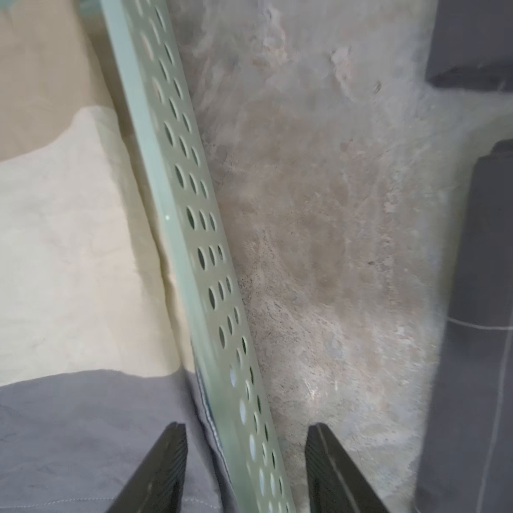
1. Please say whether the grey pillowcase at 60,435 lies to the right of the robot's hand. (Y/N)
N
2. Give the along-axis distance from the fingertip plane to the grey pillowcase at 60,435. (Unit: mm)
42 millimeters or so.
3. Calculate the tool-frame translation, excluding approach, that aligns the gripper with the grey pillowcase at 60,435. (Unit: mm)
It's 108 millimeters left and 66 millimeters down.
